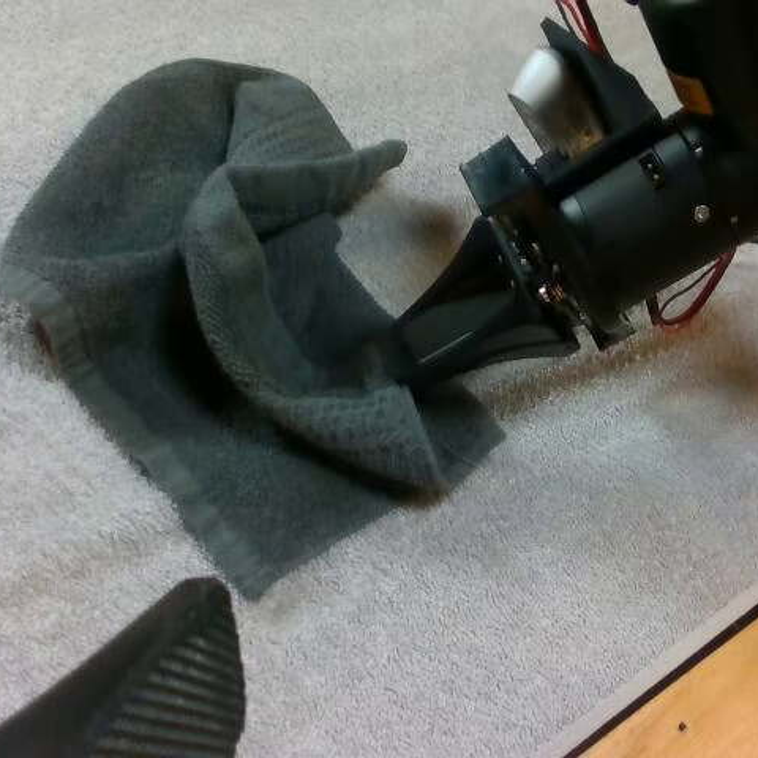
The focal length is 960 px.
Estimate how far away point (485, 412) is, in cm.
43.6
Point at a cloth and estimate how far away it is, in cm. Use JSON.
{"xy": [201, 311], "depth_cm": 39.1}
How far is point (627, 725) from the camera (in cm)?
37.5
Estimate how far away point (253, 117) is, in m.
0.447
